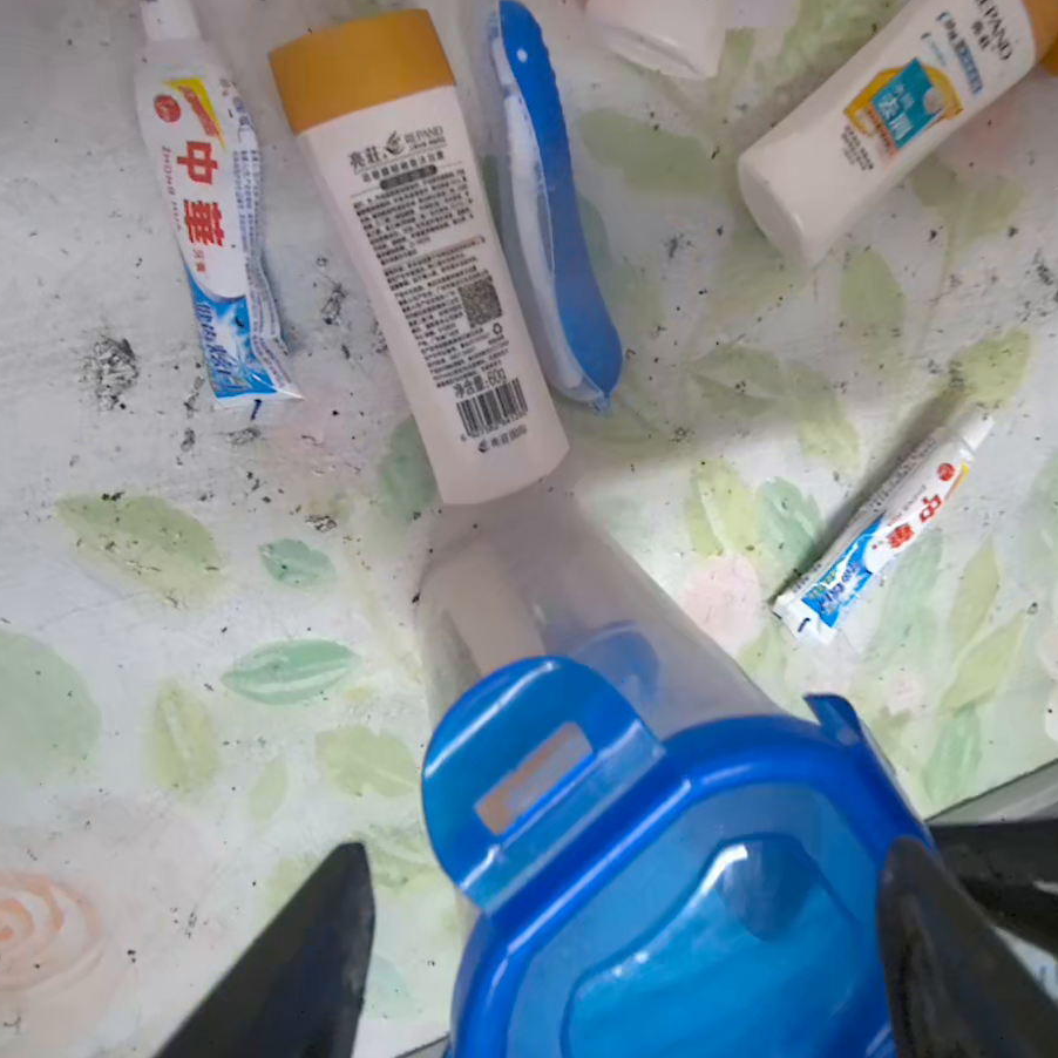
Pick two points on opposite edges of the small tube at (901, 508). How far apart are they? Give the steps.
Actual size ≈ 10.6 cm
Edges: (789, 630), (992, 411)
Size in the image = √((992 - 789)² + (630 - 411)²) = 299 px
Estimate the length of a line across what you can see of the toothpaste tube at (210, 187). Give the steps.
Actual size ≈ 2.2 cm
Edges: (168, 199), (259, 175)
Size in the image = √((259 - 168)² + (199 - 175)²) = 94 px
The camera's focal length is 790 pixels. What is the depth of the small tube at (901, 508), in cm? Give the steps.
Depth = focal length × actual size / size in the image = 790 × 10.6 / 299 = 28.0 cm
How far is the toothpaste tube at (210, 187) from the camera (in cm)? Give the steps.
Depth = focal length × actual size / size in the image = 790 × 2.2 / 94 = 18.5 cm
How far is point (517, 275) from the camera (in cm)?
22.5
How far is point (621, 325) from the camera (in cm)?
25.1
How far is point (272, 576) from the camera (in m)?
0.231
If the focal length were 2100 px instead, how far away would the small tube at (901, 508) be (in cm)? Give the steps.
Depth = focal length × actual size / size in the image = 2100 × 10.6 / 299 = 74.4 cm
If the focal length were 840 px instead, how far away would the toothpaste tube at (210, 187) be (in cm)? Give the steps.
Depth = focal length × actual size / size in the image = 840 × 2.2 / 94 = 19.7 cm
